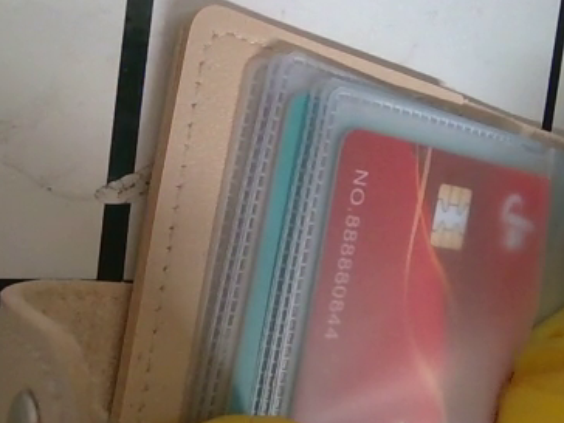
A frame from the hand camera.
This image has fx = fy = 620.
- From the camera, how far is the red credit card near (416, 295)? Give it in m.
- The camera is separated from the red credit card near (416, 295) by 0.110 metres.
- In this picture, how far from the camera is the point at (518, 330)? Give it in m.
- The z-distance from the camera to the point at (518, 330) is 0.130 metres.
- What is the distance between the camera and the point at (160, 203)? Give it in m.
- In this image, the depth of the point at (160, 203) is roughly 0.085 metres.
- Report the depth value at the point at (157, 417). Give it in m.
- Relative to the camera, the point at (157, 417) sits at a depth of 0.087 metres.
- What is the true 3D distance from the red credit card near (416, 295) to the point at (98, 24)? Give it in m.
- The point at (98, 24) lies at a distance from the red credit card near (416, 295) of about 0.069 metres.
